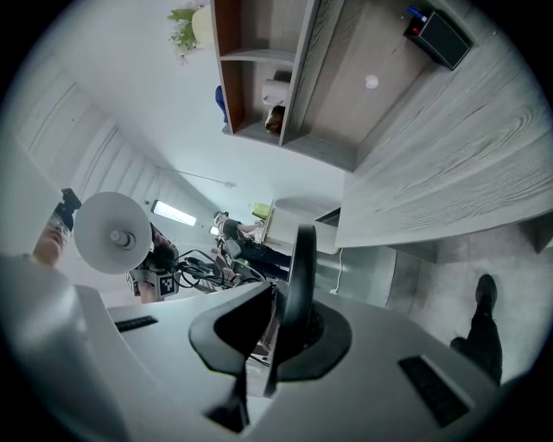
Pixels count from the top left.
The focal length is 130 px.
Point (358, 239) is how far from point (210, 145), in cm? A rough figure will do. 110 cm
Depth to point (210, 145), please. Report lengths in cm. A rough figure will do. 85 cm
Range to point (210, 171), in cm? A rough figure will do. 128 cm
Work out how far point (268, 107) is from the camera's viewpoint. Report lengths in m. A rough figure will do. 0.45 m
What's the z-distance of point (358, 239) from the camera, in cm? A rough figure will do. 39 cm
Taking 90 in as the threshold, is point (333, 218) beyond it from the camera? No
